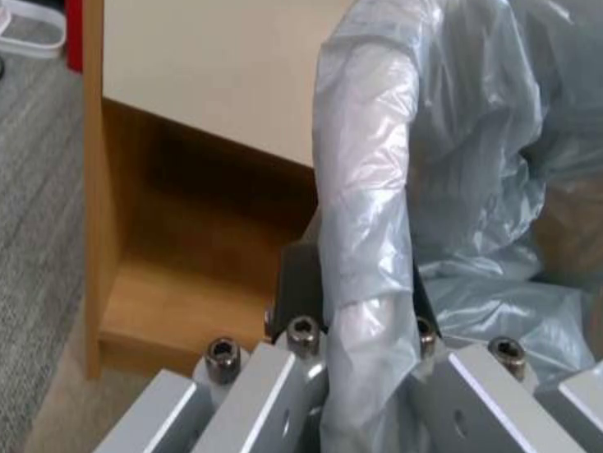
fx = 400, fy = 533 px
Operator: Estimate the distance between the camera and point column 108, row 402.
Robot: It's 43.0cm away.
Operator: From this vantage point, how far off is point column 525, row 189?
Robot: Around 17.7cm.
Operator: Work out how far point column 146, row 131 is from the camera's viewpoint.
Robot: I'd say 46.8cm.
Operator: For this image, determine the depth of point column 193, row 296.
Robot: Around 46.8cm.
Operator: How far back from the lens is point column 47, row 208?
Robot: It's 56.0cm away.
